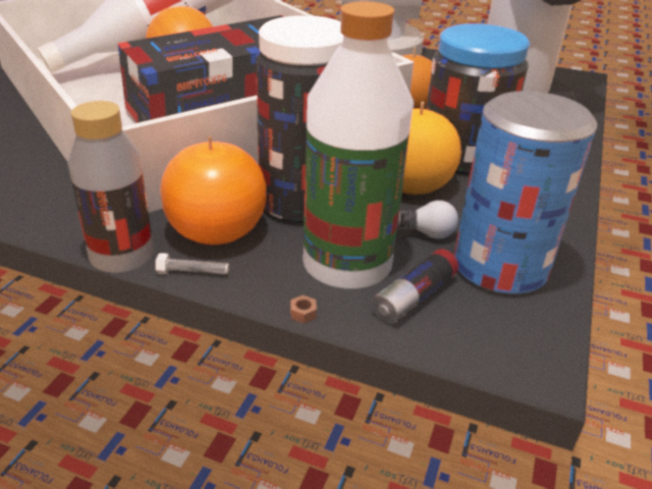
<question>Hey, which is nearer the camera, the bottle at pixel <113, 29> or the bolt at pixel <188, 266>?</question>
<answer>bolt</answer>
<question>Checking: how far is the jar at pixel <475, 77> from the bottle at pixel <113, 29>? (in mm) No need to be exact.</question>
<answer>406</answer>
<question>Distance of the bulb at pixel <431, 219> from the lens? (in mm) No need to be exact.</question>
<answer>472</answer>
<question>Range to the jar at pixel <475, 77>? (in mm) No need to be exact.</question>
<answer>516</answer>
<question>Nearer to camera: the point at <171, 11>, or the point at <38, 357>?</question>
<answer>point at <171, 11></answer>
